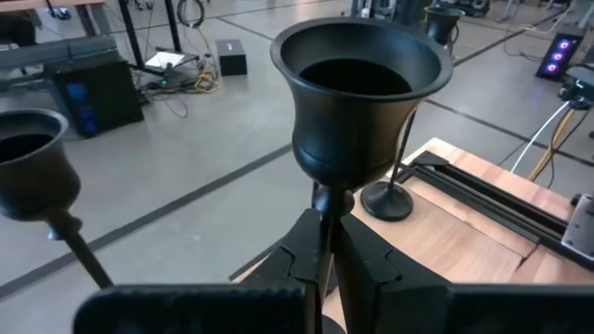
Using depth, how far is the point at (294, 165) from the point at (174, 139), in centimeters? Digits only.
92.3

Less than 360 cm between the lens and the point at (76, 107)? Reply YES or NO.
YES.

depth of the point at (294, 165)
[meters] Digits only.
2.043

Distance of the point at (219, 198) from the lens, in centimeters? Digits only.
178.3

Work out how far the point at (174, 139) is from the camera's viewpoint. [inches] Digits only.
87.1

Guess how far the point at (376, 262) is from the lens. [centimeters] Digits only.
6.7

